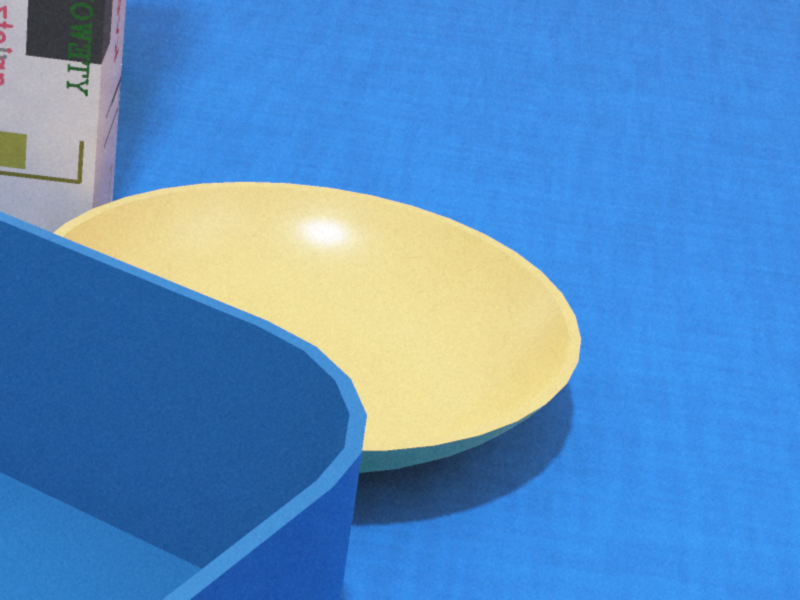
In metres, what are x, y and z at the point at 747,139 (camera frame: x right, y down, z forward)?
(0.127, -0.059, 0.700)

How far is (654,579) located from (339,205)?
157 millimetres

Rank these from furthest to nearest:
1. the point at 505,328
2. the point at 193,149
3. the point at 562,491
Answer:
the point at 193,149
the point at 505,328
the point at 562,491

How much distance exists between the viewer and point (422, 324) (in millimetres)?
524

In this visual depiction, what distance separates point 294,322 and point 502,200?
124mm

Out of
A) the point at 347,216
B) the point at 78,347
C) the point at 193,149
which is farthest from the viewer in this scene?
the point at 193,149

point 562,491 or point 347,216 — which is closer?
point 562,491

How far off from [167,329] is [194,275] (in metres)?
0.13

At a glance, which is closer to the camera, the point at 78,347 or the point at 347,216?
the point at 78,347

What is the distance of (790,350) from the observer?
55.5cm

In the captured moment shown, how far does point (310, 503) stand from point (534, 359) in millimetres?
169

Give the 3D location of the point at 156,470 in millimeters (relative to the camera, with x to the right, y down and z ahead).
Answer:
(-53, 37, 415)

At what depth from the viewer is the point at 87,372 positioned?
1.363ft

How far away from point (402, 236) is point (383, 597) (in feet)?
0.47

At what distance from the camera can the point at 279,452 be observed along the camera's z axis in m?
0.39

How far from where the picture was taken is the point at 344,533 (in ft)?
1.16

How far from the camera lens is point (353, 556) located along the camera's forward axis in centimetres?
43.5

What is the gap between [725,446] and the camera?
50.1 cm

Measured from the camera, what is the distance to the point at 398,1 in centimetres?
78.6

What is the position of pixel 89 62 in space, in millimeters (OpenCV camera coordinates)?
(-81, -62, 500)

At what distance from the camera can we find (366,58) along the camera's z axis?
72.2 centimetres
